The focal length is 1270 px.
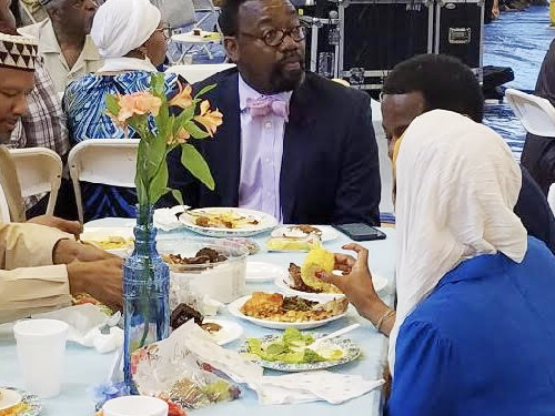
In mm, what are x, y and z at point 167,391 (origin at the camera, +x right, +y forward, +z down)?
(-205, 2362, 341)

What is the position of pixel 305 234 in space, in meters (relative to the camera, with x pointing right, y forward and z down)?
(0.08, 3.76, 0.08)

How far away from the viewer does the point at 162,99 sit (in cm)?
232

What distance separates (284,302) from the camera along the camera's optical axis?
9.82ft

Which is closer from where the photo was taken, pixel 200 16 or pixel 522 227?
pixel 522 227

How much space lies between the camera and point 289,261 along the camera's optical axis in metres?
3.48

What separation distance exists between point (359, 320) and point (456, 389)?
0.58 metres

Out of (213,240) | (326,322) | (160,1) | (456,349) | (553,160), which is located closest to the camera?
(456,349)

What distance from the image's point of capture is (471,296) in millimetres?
2432

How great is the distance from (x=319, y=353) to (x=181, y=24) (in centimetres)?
741

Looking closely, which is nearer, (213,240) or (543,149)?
(213,240)

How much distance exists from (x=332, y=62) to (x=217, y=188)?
5880 millimetres

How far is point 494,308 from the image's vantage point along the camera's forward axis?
8.00 feet

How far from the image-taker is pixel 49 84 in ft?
16.5

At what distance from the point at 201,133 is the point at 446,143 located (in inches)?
18.6

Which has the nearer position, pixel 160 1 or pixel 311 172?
pixel 311 172

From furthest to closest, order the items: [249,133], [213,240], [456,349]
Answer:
[249,133] > [213,240] > [456,349]

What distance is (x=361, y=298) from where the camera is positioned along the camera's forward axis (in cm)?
292

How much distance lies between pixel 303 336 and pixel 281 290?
434 millimetres

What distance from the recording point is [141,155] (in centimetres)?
236

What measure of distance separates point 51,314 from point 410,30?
736cm

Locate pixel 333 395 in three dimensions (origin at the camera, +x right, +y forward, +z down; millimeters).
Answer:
(104, 2426, 354)

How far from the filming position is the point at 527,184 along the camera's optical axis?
346 cm
